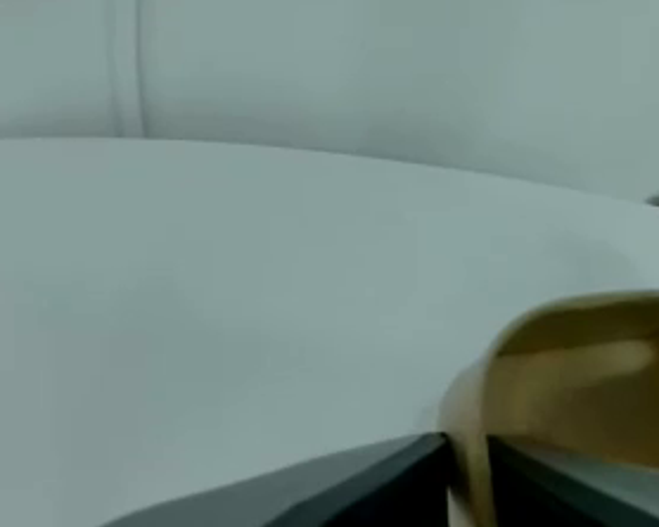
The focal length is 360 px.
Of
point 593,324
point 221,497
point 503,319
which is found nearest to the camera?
point 221,497

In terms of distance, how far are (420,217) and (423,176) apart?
8.7 centimetres

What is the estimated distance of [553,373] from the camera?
0.393 ft

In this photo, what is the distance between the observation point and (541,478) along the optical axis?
68 mm

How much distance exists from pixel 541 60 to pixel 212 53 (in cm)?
43.7

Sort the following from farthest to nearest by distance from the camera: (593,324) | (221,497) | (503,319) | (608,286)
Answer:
(608,286) > (503,319) > (593,324) > (221,497)

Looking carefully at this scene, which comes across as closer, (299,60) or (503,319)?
(503,319)

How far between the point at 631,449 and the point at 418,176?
0.345m

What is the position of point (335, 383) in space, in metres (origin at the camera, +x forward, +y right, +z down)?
(0.202, 0.001, 0.068)

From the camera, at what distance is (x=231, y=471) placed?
0.164 metres

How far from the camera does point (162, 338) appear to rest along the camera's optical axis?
217mm

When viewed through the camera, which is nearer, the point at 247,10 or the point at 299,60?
the point at 247,10

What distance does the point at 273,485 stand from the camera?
0.254ft

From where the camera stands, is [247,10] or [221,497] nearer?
[221,497]

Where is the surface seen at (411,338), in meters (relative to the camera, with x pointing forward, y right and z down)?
(0.226, 0.051, 0.049)

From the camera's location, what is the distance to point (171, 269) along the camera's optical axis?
0.258m

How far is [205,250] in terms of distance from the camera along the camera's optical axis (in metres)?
0.275

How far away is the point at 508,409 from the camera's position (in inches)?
4.59

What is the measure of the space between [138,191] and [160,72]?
170mm

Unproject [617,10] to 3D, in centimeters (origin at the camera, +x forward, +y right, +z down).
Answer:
(34.7, 39.7, -39.5)

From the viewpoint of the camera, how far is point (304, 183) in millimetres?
358

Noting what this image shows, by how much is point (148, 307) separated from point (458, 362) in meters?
0.200

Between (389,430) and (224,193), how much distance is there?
0.248m
